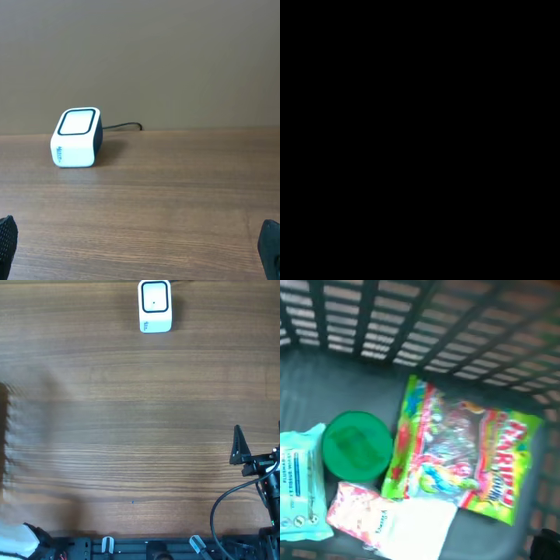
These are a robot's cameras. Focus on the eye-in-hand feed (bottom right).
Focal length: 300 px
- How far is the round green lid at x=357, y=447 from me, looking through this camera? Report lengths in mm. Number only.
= 278
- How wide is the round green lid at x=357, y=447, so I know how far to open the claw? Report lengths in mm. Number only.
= 65
